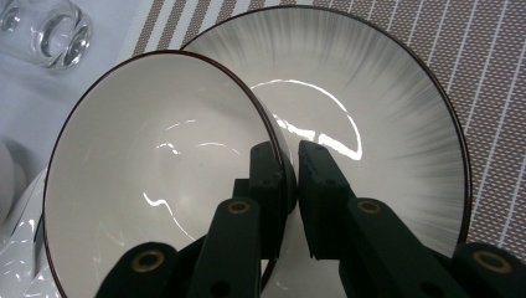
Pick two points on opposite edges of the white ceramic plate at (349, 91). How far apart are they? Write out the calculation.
Real size ≈ 14.4 cm
Edge pixels: (223, 22), (469, 179)
Apparent size = √((469 − 223)² + (179 − 22)²) = 292 px
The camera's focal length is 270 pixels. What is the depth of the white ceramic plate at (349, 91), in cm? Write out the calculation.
Depth = focal length × real size ÷ apparent size = 270 × 14.4 ÷ 292 = 13.3 cm
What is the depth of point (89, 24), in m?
0.24
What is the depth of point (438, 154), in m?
0.12
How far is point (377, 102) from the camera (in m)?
0.14
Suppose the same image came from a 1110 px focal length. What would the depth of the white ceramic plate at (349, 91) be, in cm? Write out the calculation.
Depth = focal length × real size ÷ apparent size = 1110 × 14.4 ÷ 292 = 54.7 cm
